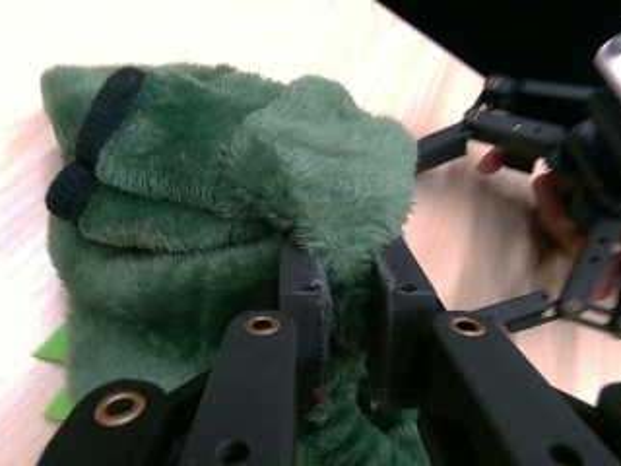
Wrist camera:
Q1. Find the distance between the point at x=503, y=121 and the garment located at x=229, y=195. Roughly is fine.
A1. The direct distance between the point at x=503, y=121 and the garment located at x=229, y=195 works out to 184 millimetres.

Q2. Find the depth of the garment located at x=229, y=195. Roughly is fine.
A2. The distance between the lens and the garment located at x=229, y=195 is 103 millimetres.

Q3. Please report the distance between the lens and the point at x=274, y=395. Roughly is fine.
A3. The point at x=274, y=395 lies at roughly 55 millimetres from the camera.

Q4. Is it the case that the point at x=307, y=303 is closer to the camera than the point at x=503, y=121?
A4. Yep

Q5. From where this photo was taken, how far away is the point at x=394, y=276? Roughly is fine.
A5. In camera coordinates, the point at x=394, y=276 has a depth of 83 millimetres.

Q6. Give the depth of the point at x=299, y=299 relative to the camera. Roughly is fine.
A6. Along the camera's viewing axis, the point at x=299, y=299 is 78 millimetres out.

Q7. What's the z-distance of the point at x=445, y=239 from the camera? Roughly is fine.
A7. Measured from the camera, the point at x=445, y=239 is 248 millimetres away.

